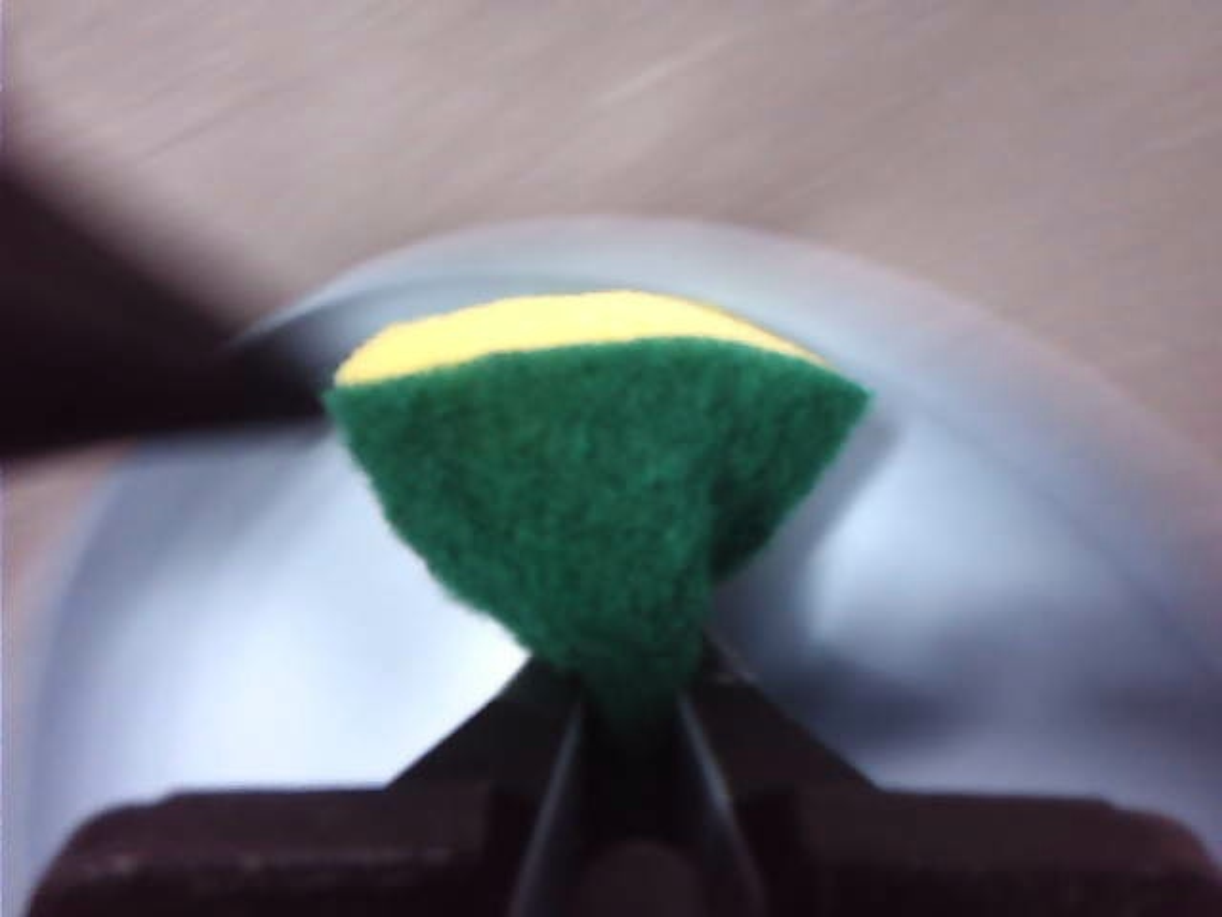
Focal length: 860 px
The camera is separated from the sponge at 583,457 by 0.104 m.
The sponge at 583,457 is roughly 0.062 m across.
